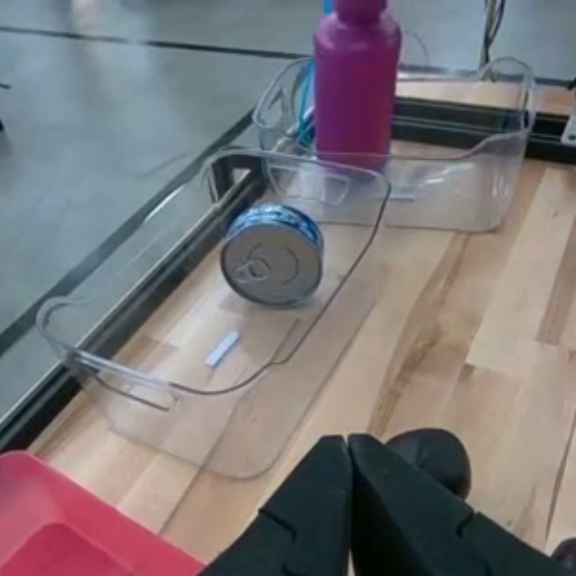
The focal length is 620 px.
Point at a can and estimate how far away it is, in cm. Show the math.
Pixel: (271, 256)
Edges: (220, 255), (321, 255)
Apparent span = 321 - 220 = 101 px
Physical span ≈ 8.4 cm
Distance = focal length × physical span / apparent span = 620 × 8.4 / 101 = 51.6 cm
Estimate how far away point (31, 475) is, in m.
0.38
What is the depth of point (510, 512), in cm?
39.1
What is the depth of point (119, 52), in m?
3.45
